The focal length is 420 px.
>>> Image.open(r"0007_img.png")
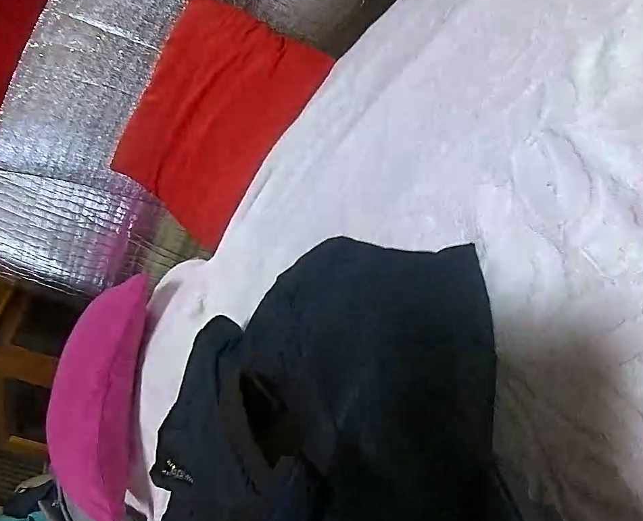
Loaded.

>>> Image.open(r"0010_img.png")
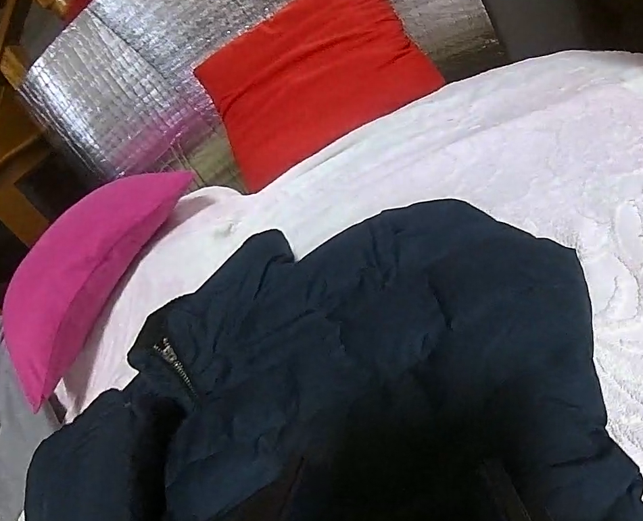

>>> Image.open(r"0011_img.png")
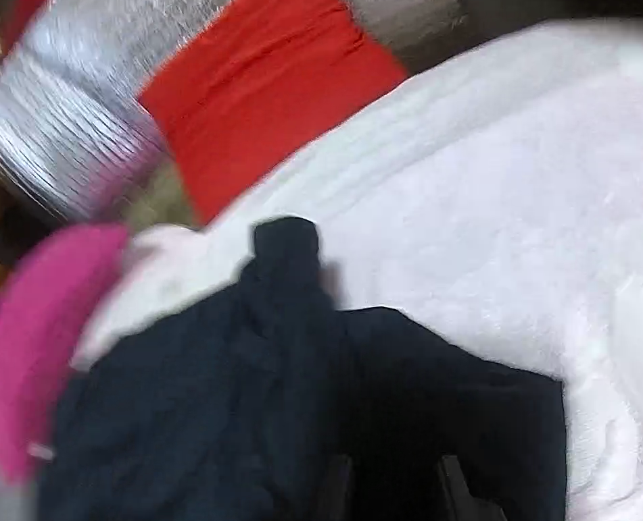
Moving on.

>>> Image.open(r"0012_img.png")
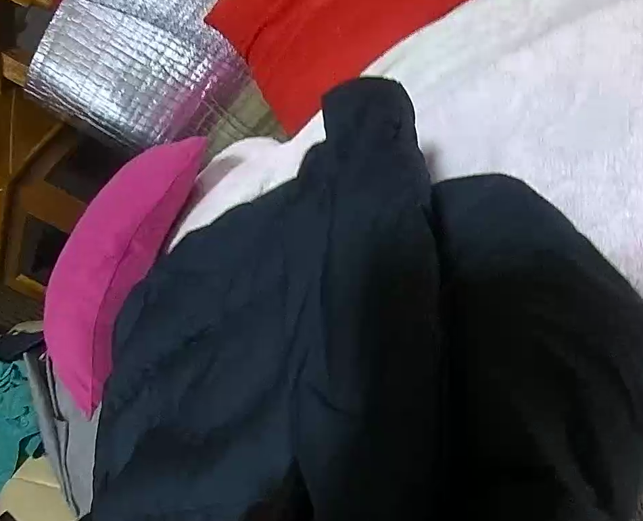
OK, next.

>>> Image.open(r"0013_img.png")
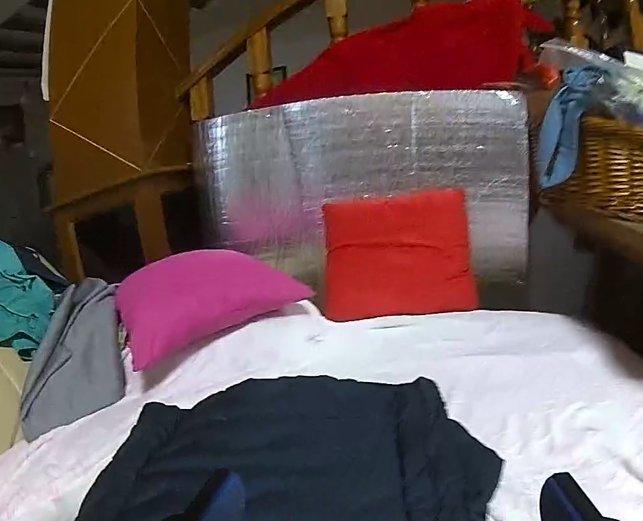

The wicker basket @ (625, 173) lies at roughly 63.3 centimeters from the camera.
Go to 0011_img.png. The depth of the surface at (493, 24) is 62.2 centimeters.
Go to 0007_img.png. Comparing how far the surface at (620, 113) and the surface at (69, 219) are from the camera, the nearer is the surface at (620, 113).
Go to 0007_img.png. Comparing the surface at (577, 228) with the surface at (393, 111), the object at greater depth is the surface at (393, 111).
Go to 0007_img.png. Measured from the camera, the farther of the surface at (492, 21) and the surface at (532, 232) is the surface at (492, 21).
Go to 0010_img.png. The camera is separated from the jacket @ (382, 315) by 22.1 centimeters.
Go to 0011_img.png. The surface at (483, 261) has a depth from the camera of 18.1 centimeters.
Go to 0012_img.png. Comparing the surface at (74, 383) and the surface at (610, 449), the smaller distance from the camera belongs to the surface at (610, 449).
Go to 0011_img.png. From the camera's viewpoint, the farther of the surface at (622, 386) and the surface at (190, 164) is the surface at (190, 164).
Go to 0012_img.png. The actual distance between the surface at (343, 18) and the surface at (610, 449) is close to 60.4 centimeters.
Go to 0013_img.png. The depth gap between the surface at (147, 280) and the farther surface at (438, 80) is 17.6 centimeters.
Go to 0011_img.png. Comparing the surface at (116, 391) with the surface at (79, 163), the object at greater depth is the surface at (79, 163).
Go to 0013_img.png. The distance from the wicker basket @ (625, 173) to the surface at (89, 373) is 114.0 centimeters.
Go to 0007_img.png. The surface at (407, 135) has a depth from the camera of 29.5 centimeters.
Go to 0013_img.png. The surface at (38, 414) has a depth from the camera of 64.9 centimeters.
